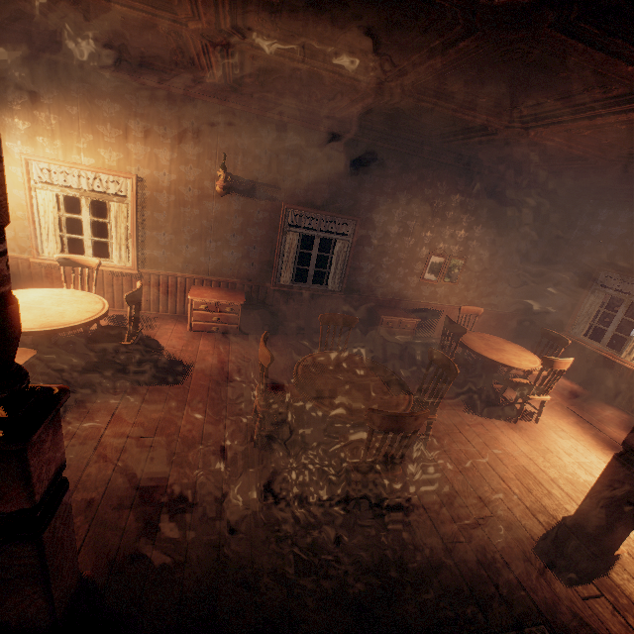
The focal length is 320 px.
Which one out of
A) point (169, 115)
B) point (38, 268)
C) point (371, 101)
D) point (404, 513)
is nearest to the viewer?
point (404, 513)

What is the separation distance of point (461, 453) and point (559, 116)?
13.1 feet

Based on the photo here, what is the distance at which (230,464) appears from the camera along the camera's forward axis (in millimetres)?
3281

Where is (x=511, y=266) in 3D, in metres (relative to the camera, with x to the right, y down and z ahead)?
(4.69, -1.21, 7.64)

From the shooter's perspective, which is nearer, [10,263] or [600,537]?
[600,537]

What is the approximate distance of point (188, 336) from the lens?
560 centimetres

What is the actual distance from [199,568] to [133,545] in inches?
21.6

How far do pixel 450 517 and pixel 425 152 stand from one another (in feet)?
19.6

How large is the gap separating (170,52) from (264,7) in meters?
2.08

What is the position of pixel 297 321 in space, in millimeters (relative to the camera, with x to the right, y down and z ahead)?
(-420, 97, 6895)

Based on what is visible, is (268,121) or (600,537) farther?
(268,121)

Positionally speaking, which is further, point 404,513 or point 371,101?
point 371,101

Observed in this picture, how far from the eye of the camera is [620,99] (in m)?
2.71

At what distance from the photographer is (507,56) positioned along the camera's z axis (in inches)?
94.7

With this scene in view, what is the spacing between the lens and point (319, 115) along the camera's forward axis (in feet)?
17.6

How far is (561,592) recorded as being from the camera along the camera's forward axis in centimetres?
271

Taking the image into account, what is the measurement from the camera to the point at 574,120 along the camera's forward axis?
3355mm

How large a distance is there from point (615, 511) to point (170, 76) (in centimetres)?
748

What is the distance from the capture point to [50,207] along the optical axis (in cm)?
511

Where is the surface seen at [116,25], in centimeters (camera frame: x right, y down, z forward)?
(-210, -305, 332)

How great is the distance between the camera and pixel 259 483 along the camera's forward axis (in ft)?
10.3

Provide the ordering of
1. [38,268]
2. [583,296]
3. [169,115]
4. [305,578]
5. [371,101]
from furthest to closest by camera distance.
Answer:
[583,296]
[38,268]
[169,115]
[371,101]
[305,578]

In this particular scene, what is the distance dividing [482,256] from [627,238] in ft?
8.43
